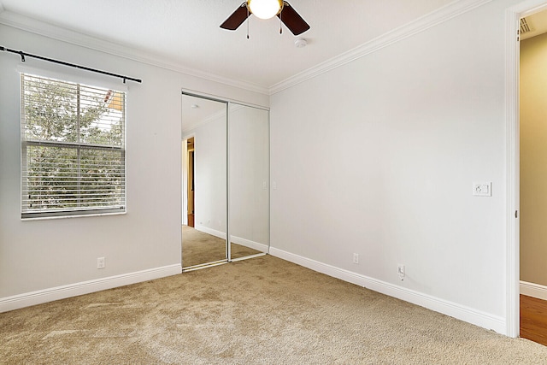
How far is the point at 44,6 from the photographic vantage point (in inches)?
95.3

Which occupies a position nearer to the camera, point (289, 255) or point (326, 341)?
point (326, 341)

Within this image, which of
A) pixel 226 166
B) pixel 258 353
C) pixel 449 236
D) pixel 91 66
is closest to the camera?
pixel 258 353

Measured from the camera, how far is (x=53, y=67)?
2.78 metres

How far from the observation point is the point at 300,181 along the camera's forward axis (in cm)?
403

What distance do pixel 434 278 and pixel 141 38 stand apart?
375cm

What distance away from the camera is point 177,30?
278 cm

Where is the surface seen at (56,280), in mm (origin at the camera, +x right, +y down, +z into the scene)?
(-2161, 980, 2805)

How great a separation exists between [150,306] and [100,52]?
271 cm

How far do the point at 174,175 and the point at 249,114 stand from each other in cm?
155

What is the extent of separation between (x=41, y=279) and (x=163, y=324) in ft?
4.63

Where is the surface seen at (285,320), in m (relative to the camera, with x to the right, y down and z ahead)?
(0.11, 1.18, 2.40)

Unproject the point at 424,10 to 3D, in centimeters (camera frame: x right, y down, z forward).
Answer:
(133, -152, 248)

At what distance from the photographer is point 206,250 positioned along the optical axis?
4.03 m

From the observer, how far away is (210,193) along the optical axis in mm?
4117

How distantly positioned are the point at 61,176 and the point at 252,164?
8.02 feet

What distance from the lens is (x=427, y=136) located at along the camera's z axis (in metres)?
2.64

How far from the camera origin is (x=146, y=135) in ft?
11.0

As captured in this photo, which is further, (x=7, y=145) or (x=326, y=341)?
(x=7, y=145)

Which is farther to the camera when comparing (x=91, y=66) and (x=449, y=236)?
(x=91, y=66)

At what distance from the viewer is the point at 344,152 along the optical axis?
3.41m

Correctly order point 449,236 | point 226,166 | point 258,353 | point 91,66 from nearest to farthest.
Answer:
point 258,353, point 449,236, point 91,66, point 226,166

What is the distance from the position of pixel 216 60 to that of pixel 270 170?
185 cm
